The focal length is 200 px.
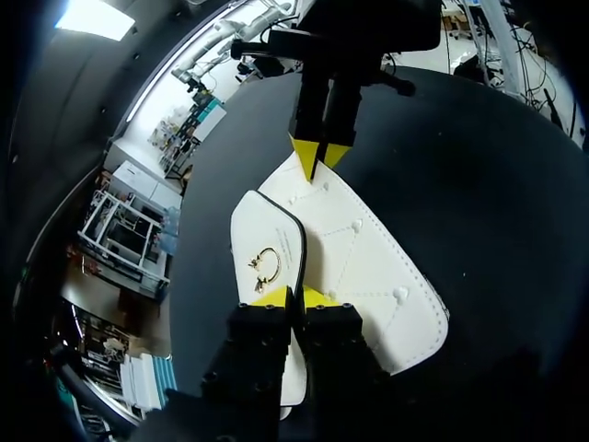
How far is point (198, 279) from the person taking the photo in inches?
12.62

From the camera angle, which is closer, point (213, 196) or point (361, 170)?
point (361, 170)

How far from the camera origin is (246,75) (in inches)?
160.96

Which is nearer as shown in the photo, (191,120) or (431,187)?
(431,187)

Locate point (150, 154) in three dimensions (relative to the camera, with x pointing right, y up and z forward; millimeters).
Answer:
(-4239, 1912, 4354)

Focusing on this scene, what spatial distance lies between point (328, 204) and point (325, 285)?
54 millimetres

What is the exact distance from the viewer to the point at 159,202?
12.253 ft

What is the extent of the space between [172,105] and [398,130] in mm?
5982

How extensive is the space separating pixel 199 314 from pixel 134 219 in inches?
163.69

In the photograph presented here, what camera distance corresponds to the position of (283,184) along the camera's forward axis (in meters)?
0.181

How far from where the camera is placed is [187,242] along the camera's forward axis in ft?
1.481

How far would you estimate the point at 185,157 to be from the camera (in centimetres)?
470.4

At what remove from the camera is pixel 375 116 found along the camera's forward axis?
218mm

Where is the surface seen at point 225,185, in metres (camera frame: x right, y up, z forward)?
(-0.161, 0.079, 0.435)

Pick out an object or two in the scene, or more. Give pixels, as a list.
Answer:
- gold ring [266, 266]

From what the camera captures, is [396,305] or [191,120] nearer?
[396,305]

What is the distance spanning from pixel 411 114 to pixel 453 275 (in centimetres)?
18.5

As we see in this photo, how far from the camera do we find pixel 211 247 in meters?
0.338
